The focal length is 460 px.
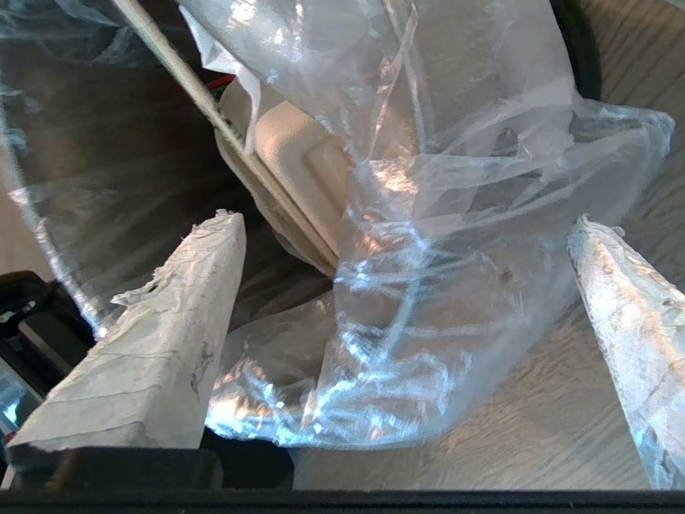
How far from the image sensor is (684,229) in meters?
0.34

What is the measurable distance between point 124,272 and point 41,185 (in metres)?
0.05

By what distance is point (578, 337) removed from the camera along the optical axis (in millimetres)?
409

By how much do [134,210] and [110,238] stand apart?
0.02 metres

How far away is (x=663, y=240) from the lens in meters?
0.35

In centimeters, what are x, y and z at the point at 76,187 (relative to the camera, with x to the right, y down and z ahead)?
(-12.1, -3.2, 21.6)

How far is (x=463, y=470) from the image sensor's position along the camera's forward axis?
0.53m

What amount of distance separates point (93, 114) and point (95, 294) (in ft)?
0.26

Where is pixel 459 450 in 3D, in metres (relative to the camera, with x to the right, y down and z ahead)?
(0.135, 0.222, 0.520)

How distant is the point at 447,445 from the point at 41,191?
47.7 centimetres

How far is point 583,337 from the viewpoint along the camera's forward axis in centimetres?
40.7

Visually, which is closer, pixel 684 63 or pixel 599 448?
pixel 684 63

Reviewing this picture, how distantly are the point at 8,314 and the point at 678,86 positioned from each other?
0.66m

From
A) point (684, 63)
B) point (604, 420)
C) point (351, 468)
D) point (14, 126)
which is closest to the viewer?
point (14, 126)

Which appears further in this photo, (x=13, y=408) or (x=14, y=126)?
(x=13, y=408)

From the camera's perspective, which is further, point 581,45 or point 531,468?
point 531,468

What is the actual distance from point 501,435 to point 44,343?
47.9 centimetres

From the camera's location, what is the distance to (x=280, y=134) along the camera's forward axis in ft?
0.65

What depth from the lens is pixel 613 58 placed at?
0.33 metres

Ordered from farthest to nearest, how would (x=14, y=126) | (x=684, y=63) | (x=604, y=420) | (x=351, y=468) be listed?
1. (x=351, y=468)
2. (x=604, y=420)
3. (x=684, y=63)
4. (x=14, y=126)

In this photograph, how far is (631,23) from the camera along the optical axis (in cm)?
31.6

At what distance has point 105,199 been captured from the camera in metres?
0.22

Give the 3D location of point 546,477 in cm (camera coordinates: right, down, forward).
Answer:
(21.7, 23.5, 47.2)
